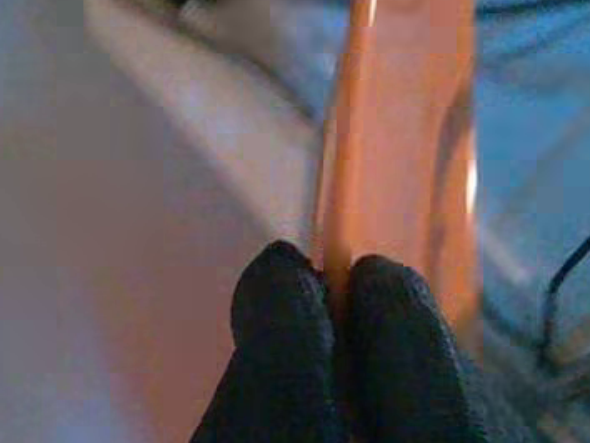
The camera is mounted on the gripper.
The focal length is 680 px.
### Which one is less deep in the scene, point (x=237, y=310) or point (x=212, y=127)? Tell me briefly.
Of point (x=237, y=310) and point (x=212, y=127), the shallower in depth is point (x=237, y=310).

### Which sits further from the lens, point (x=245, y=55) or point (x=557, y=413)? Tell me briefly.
Comparing point (x=557, y=413) with point (x=245, y=55), the object at greater depth is point (x=557, y=413).

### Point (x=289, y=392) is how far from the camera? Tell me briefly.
Point (x=289, y=392) lies at roughly 6.6 cm from the camera.

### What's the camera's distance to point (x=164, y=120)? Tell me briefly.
Point (x=164, y=120) is at a depth of 29.3 cm.

